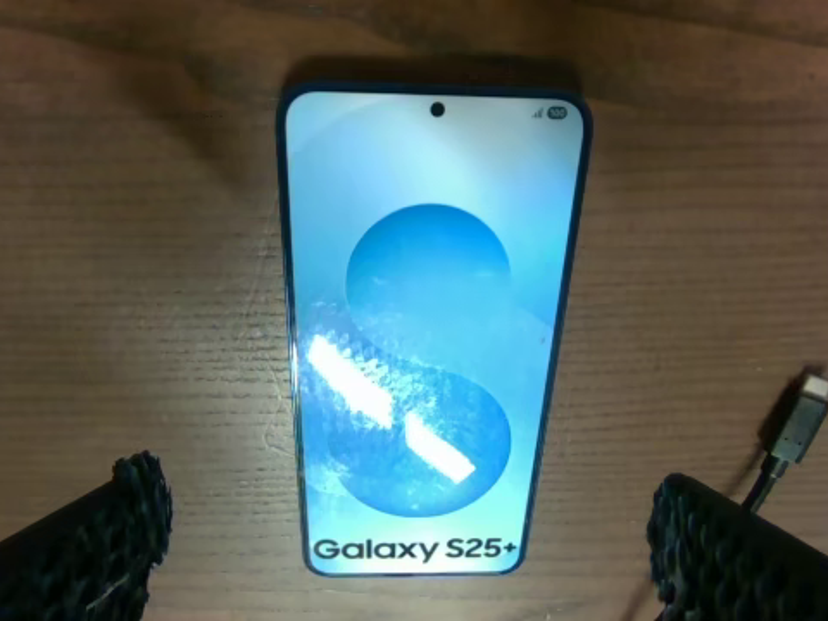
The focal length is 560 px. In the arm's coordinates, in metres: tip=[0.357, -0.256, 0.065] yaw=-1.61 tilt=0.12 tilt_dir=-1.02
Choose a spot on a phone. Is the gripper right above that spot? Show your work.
Phone: at (433, 173)
Where the gripper would land: (382, 344)
Offset right in the image ≈ 0.012 m
Offset up in the image ≈ 0.047 m
Image right, in the arm's axes = (cos(yaw), sin(yaw)) = (cos(-1.61), sin(-1.61)) = (-0.039, -0.999)
Image up, in the arm's axes = (-sin(yaw), cos(yaw)) = (0.999, -0.039)
Move = offset right × image right + offset up × image up = 0.012 × (-0.039, -0.999) + 0.047 × (0.999, -0.039) = (0.046, -0.014) m
Target = tip + move = (0.357, -0.256) + (0.046, -0.014) = (0.403, -0.270) m
Length of the move = √(0.046² + (-0.014)²) = 0.048 m
Lined up (within 0.02 m)? 0.048 ≥ 0.02, so no
